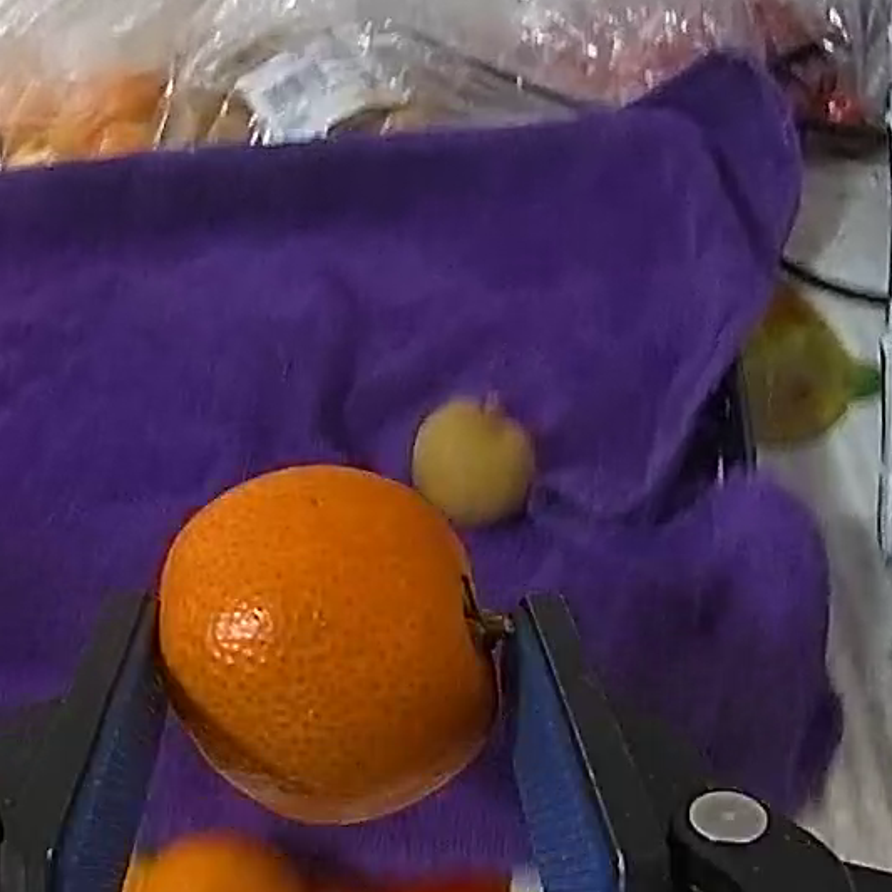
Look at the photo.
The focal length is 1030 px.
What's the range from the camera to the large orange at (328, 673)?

The large orange at (328, 673) sits about 101 mm away.

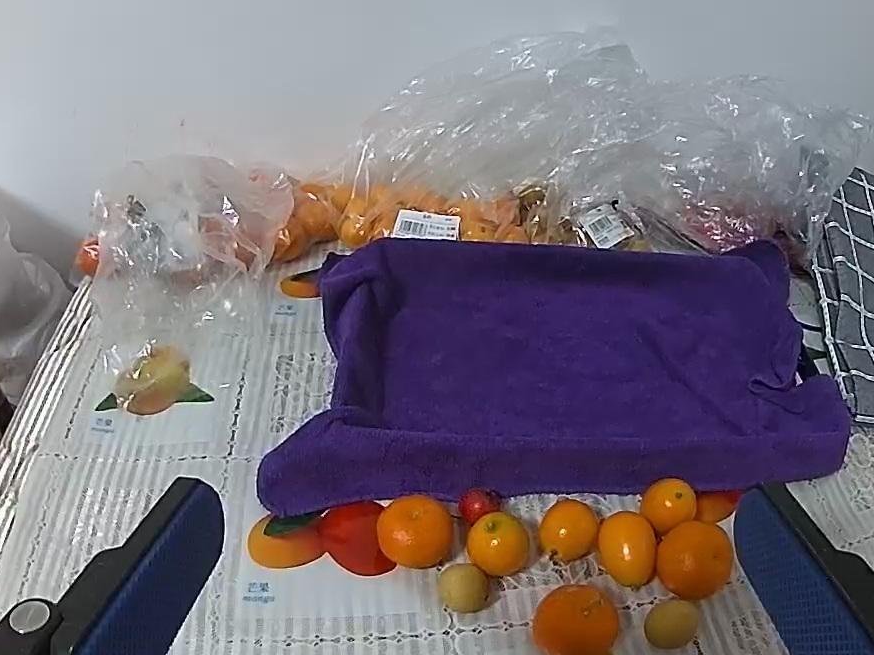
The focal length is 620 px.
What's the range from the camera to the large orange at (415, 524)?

The large orange at (415, 524) sits about 299 mm away.

